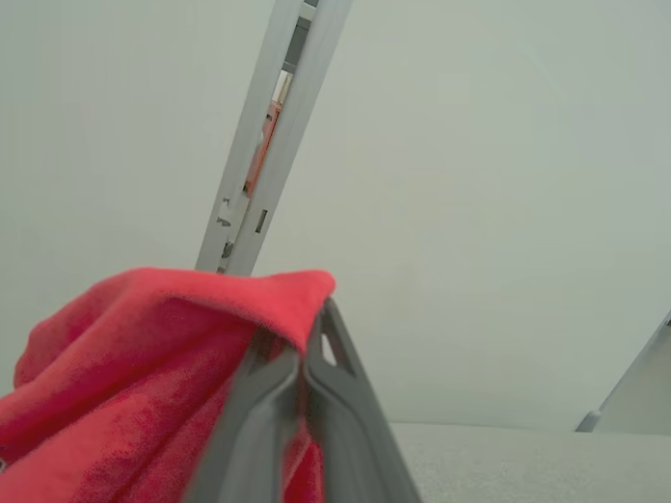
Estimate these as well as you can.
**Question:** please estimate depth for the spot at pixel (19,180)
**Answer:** It's roughly 0.514 m from the lens.

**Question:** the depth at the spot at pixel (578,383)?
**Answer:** Maybe 1.133 m.

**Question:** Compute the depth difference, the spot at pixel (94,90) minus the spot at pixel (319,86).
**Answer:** Approximately -0.106 m.

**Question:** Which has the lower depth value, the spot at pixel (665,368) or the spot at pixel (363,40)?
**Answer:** The spot at pixel (363,40) sits closer.

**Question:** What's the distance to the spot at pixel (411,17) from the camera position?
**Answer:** Close to 0.615 m.

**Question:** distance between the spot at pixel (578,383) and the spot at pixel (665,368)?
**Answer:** Close to 2.270 m.

